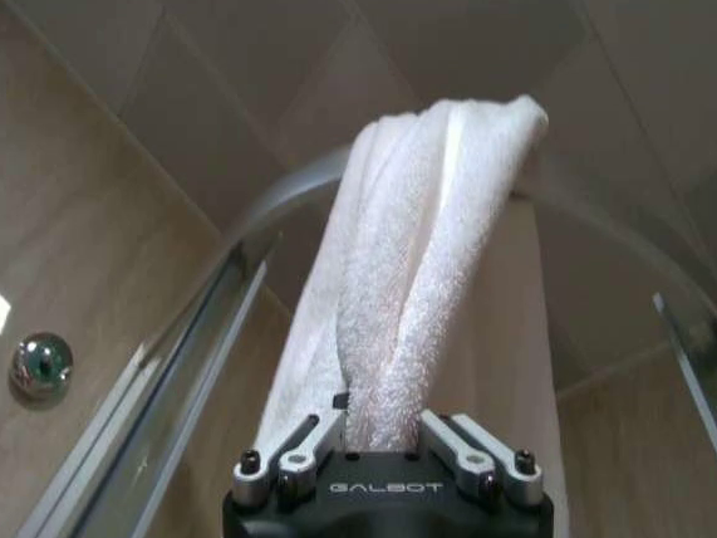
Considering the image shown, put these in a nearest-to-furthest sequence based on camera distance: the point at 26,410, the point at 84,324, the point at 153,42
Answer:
the point at 26,410 → the point at 84,324 → the point at 153,42

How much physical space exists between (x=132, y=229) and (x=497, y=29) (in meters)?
0.850

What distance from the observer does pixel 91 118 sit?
0.976m

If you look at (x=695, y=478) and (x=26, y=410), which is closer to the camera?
(x=26, y=410)

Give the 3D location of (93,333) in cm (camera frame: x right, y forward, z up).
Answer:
(-53.2, 80.6, -9.8)

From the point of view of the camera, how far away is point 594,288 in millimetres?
931

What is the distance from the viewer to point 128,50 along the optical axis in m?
0.920

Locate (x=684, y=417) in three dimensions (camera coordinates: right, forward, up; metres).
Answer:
(0.691, 0.865, -0.237)

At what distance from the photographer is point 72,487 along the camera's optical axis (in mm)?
658

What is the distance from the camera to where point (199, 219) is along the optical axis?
1093 mm

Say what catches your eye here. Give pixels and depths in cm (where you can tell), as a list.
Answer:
- towel [411, 290]
- shower enclosure [261, 223]: 59.7 cm

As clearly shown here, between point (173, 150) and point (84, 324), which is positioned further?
point (173, 150)

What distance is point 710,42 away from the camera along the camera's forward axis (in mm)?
686

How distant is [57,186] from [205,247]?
332mm

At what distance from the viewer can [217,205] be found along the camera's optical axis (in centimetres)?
107.4

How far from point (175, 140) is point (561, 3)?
0.866m

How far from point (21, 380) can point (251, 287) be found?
0.480 m

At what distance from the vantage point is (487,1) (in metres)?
0.724
